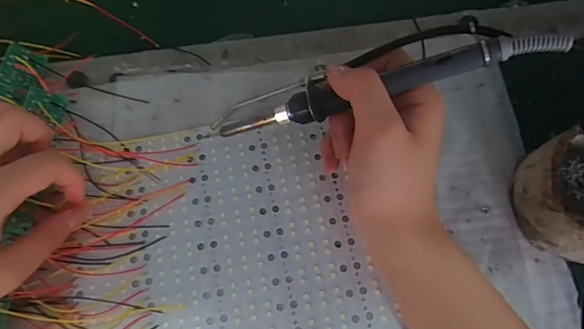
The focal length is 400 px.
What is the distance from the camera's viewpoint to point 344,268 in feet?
0.89

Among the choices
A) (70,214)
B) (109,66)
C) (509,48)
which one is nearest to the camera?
(509,48)

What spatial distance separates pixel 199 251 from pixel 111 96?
5.53 inches

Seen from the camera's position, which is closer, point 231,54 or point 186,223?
point 186,223

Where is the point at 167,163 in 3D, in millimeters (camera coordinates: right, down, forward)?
(-91, -1, 294)

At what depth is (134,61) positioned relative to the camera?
0.33 metres

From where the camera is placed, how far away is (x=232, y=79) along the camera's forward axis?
31.5cm

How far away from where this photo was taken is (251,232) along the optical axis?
0.28m

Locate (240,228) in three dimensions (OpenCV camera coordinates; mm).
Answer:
(-36, 44, 279)

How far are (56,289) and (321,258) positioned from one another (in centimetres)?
17.8

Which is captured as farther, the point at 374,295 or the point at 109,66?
the point at 109,66

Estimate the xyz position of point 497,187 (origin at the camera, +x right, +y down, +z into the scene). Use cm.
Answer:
(14.3, 1.6, 28.6)

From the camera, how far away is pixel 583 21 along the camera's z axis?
0.33 metres

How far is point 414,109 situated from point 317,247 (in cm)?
11.1

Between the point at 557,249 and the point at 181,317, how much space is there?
9.63 inches

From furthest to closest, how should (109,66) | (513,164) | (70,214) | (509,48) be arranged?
(109,66) > (513,164) > (70,214) > (509,48)

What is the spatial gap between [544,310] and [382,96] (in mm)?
177

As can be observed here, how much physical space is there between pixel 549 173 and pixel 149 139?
267mm

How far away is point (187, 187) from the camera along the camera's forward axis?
28.8 cm

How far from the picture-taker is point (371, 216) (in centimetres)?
22.4

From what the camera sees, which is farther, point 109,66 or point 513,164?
point 109,66

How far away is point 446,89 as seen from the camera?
311 mm

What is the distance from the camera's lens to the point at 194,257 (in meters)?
0.27
